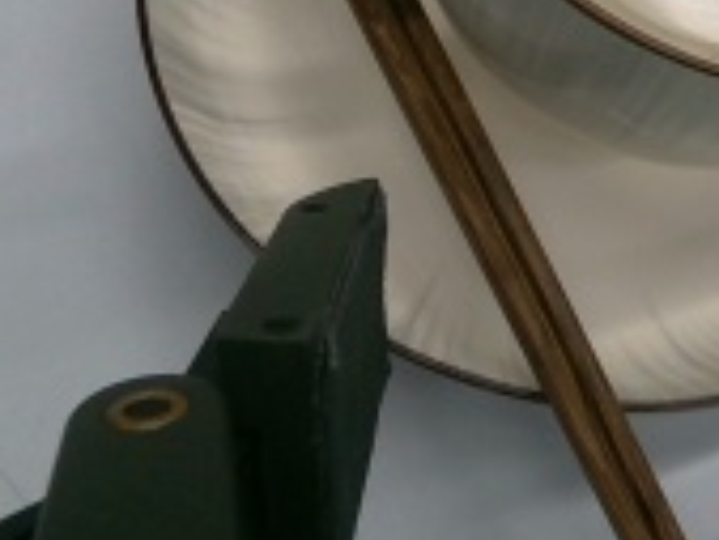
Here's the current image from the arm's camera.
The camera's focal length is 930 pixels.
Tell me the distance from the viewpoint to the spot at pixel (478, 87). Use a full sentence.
The spot at pixel (478, 87) lies at roughly 20.8 cm from the camera.
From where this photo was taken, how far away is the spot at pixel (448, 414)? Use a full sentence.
From where the picture was taken, the spot at pixel (448, 414) is about 19.0 cm away.
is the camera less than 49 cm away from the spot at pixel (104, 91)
yep
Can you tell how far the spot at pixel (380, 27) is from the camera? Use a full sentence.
The spot at pixel (380, 27) has a depth from the camera of 15.6 cm.
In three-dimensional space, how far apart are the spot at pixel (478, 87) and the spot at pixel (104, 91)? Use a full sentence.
The vector from the spot at pixel (478, 87) to the spot at pixel (104, 91) has a length of 8.3 cm.
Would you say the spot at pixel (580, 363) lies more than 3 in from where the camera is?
yep
